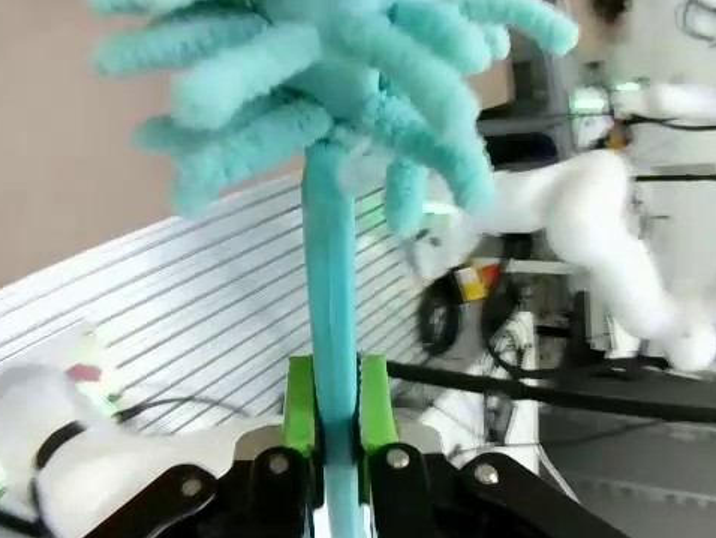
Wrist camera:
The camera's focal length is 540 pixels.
Give me the range from the camera to point (21, 132). Measure in centimeters. Tell me briefly.
Maybe 37.7 centimeters.
Judge whether point (691, 451) lies more than 200 centimeters away from the camera.
Yes.
What's the range from the camera to point (125, 340)? Measure in centimeters. Tell me briefly.
Close to 61.8 centimeters.
What's the distance from my viewpoint to point (41, 180)? Measure in centimeters. Tell me briefly.
39.6 centimeters, roughly.
For the log: distance between point (125, 340) and point (41, 180)? Measure in centimeters. Tell me briefly.
They're about 27.5 centimeters apart.
Distance, point (689, 174) to point (691, 451)? Measure in centimeters. Tell me briefly.
I'd say 182.2 centimeters.
What's the camera's distance to point (599, 282)? Measure in centimeters. Tell me briefly.
About 88.5 centimeters from the camera.
